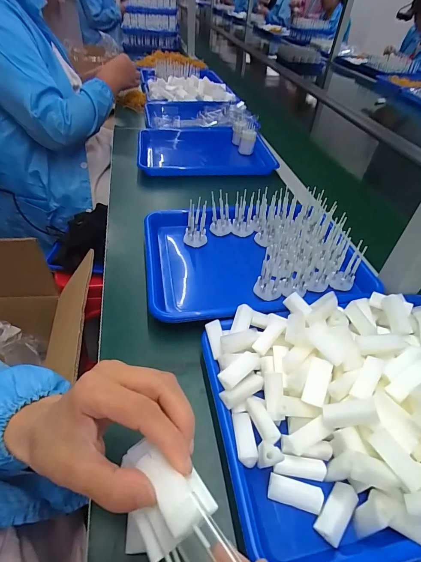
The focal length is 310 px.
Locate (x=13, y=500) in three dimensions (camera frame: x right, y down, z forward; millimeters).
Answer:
(-155, 173, 247)

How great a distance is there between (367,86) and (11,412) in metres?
2.200

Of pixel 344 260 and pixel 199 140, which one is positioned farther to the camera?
pixel 199 140

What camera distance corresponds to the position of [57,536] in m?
0.371

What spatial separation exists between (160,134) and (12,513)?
88.0 cm

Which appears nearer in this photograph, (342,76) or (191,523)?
(191,523)

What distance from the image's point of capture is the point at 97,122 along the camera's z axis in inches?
37.34

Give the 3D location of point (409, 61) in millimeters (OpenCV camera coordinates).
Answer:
(1186, -1306, 1872)

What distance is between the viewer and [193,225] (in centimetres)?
50.7

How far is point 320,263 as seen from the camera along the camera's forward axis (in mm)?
491

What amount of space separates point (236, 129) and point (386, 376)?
0.745m

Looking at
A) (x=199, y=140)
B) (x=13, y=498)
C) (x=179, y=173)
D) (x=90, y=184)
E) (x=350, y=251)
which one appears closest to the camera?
(x=13, y=498)

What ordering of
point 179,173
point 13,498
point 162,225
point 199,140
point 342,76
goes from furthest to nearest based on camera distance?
point 342,76, point 199,140, point 179,173, point 162,225, point 13,498

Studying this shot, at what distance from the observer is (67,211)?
40.24 inches

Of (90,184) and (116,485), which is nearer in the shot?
(116,485)

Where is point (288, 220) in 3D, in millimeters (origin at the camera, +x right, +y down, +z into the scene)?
(139, -107, 557)

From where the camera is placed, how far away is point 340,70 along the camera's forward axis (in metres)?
1.932

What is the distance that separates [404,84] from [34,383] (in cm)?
200.2

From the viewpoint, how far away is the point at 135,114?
3.535 ft

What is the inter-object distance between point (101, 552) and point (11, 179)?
40.11 inches

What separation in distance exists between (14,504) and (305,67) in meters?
2.270

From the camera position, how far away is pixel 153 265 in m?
0.464

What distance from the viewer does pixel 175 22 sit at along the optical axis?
1.929 metres
